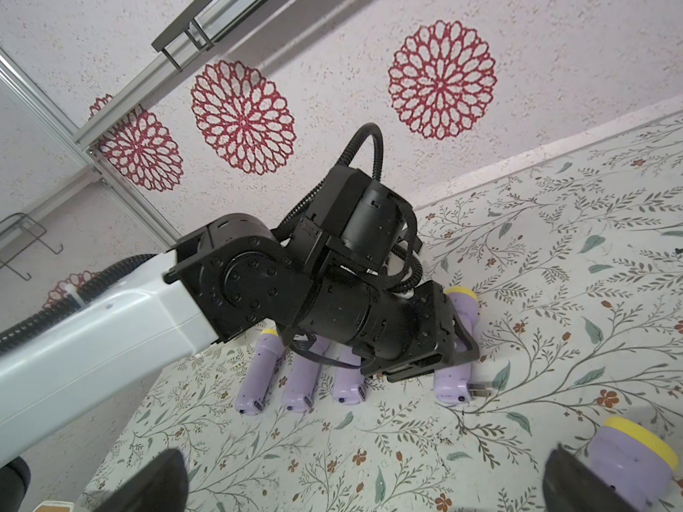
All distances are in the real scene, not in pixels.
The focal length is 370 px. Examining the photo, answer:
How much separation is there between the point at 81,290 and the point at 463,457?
324 mm

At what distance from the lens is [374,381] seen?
45.1cm

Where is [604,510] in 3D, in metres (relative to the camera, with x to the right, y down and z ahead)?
(0.053, 0.048, 0.068)

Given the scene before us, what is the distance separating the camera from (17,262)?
2.375ft

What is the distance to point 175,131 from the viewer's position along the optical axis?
775 millimetres

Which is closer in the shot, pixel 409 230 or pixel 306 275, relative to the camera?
pixel 306 275

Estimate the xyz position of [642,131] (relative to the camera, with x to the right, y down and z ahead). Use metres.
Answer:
(0.427, -0.163, 0.489)

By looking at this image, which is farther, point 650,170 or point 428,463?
point 650,170

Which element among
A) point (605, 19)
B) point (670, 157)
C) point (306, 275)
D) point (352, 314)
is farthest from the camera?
point (605, 19)

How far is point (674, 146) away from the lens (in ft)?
1.432

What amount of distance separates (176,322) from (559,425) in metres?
0.312

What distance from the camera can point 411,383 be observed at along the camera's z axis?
0.417 meters

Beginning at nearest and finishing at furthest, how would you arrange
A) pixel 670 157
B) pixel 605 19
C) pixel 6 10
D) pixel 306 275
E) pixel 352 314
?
pixel 306 275 < pixel 352 314 < pixel 670 157 < pixel 605 19 < pixel 6 10

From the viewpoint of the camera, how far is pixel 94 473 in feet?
2.405

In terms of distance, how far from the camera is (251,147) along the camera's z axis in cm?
75.3

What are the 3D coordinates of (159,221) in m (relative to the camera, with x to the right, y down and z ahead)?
(-0.447, -0.079, 0.941)

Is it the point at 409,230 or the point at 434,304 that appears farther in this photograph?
the point at 434,304

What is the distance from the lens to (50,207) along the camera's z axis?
2.529 ft

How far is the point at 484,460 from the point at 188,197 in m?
0.804

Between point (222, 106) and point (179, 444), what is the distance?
557mm

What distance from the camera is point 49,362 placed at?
0.670ft

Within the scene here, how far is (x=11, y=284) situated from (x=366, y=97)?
717mm

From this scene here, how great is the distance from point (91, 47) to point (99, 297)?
0.696m
